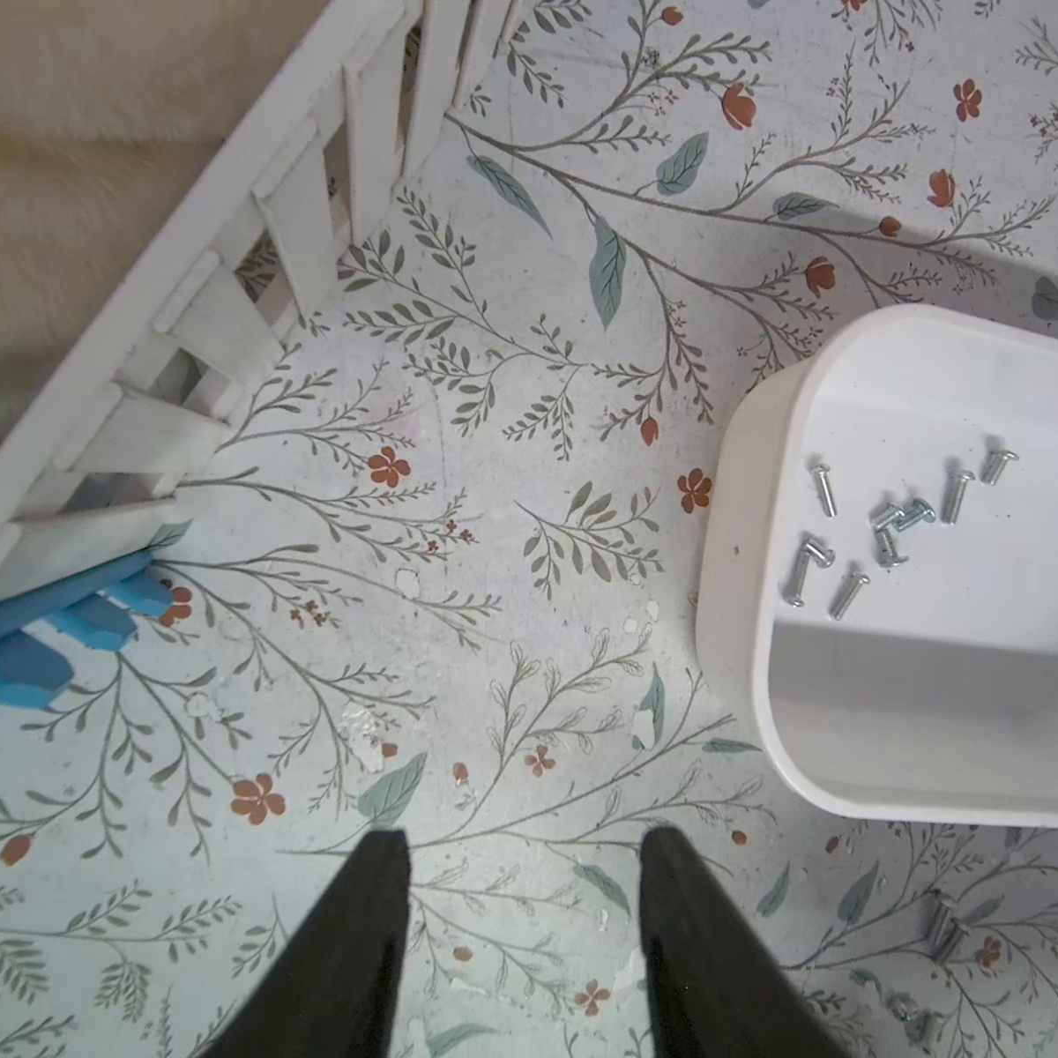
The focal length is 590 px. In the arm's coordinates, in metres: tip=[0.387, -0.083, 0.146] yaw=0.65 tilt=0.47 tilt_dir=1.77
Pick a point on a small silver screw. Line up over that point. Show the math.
Small silver screw: pixel (965, 475)
Where the gripper would land: (458, 644)
Gap right in the image ≈ 0.230 m
Gap up in the image ≈ 0.064 m
Image right, in the arm's axes = (cos(yaw), sin(yaw)) = (cos(0.65), sin(0.65)) = (0.796, 0.605)
Image up, in the arm's axes = (-sin(yaw), cos(yaw)) = (-0.605, 0.796)
Move = gap right · image right + gap up · image up = 0.230 · (0.796, 0.605) + 0.064 · (-0.605, 0.796) = (0.144, 0.190) m
Goal = tip + move = (0.387, -0.083) + (0.144, 0.190) = (0.531, 0.107) m
Length of the move = √(0.144² + 0.190²) = 0.238 m
Lined up before moving (within 0.02 m)? 0.238 ≥ 0.02, so no
